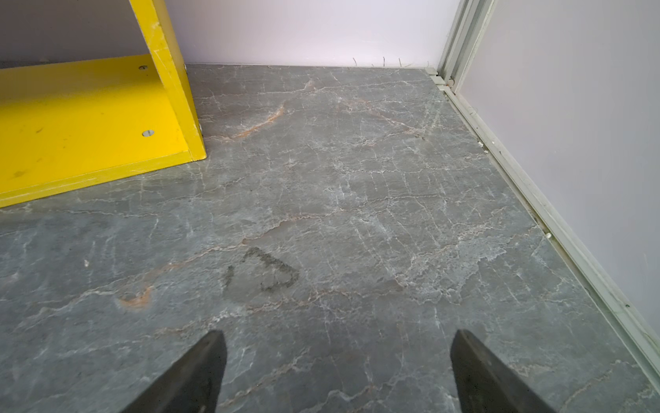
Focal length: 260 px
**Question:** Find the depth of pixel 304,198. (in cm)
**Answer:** about 23 cm

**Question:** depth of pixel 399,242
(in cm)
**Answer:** about 21 cm

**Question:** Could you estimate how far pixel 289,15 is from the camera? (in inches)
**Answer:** about 14 in

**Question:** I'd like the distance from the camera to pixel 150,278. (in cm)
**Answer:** about 18 cm

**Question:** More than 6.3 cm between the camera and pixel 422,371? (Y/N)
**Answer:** Y

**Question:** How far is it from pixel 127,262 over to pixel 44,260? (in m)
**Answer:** about 0.05 m

